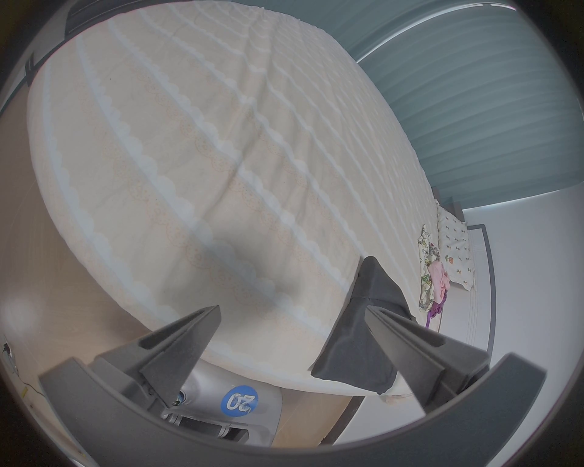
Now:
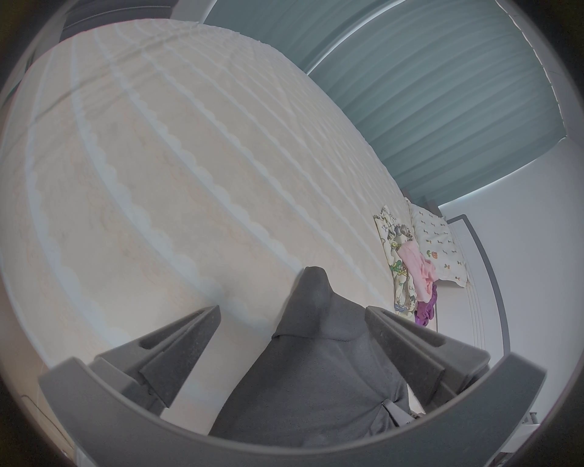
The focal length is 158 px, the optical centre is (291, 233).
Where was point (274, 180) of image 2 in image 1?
[386, 244]
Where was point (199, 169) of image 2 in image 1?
[366, 254]
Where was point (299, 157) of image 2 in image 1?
[392, 215]
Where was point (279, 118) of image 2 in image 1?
[380, 175]
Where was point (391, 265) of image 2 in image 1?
[421, 277]
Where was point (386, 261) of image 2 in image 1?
[419, 273]
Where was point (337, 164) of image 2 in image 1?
[404, 204]
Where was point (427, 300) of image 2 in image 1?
[439, 302]
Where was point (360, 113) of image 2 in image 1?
[407, 110]
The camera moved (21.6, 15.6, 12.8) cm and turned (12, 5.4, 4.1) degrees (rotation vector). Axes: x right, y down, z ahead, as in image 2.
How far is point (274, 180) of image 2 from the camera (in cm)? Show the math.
In image 1: (386, 244)
Lens distortion: too large to triangulate
Depth ≈ 21.4 cm
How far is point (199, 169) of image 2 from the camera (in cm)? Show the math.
In image 1: (366, 254)
Lens distortion: too large to triangulate
Depth ≈ 14.7 cm
